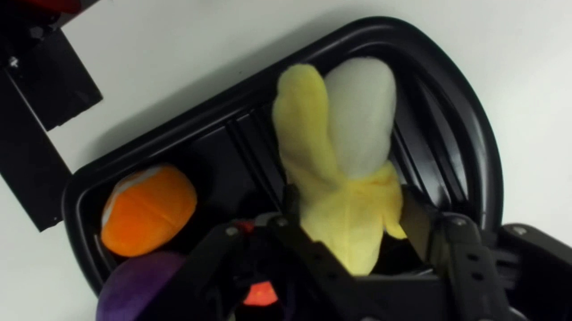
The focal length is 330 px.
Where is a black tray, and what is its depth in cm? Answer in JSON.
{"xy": [217, 141], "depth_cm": 20.9}
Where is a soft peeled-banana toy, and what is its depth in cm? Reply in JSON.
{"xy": [334, 110], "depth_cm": 15.6}
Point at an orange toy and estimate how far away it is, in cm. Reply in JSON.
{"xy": [152, 202], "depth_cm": 17.8}
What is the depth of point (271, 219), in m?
0.127
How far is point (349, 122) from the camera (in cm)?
15.4
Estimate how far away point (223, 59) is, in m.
0.201
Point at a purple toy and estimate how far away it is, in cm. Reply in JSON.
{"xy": [140, 277], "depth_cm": 17.9}
